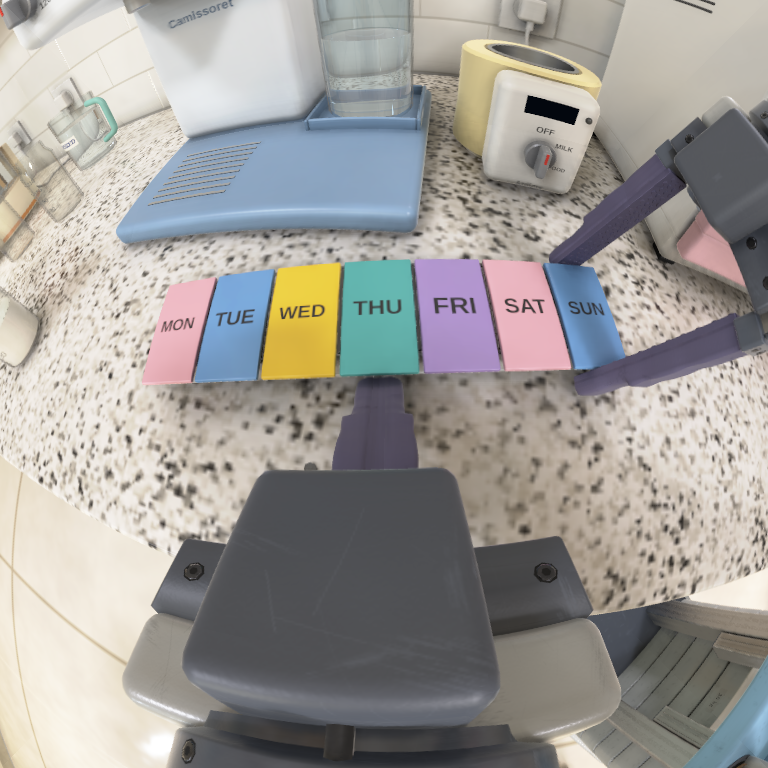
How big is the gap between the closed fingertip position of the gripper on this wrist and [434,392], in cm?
3.1

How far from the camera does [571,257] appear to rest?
0.559ft

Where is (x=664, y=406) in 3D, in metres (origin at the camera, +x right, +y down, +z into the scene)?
(0.184, 0.015, 0.169)

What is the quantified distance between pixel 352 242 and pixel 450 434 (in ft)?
0.48

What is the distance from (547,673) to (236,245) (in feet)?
0.92

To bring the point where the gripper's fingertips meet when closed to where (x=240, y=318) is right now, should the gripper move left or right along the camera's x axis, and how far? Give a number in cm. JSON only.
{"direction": "left", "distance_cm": 7.5}

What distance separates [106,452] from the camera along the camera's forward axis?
172 mm

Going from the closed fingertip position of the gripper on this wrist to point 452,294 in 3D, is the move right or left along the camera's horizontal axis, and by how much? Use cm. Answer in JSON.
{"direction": "right", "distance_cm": 3.7}

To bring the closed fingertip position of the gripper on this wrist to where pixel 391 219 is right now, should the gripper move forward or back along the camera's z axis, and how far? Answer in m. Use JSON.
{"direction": "forward", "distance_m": 0.039}

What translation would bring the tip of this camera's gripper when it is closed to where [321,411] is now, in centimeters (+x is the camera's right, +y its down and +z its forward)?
(-3.1, 1.0, 0.9)

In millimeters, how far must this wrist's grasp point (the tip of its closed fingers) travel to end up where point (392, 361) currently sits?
20

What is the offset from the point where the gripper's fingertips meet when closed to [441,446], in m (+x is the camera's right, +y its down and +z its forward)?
(0.031, 0.027, 0.000)

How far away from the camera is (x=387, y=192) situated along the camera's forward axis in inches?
8.20

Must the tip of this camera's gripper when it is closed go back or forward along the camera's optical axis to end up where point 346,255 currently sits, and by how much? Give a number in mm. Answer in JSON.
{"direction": "forward", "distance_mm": 49}

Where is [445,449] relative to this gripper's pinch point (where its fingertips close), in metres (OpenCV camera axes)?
(0.033, 0.029, 0.000)

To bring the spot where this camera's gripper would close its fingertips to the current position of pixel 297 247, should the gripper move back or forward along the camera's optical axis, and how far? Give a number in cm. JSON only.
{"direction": "forward", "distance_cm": 5.4}

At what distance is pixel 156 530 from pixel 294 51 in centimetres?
38.9

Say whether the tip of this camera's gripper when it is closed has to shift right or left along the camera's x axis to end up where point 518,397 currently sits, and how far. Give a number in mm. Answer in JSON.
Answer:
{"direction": "right", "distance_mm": 76}

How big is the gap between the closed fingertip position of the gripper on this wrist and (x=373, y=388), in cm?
1.6

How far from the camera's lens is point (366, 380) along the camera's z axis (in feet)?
0.53
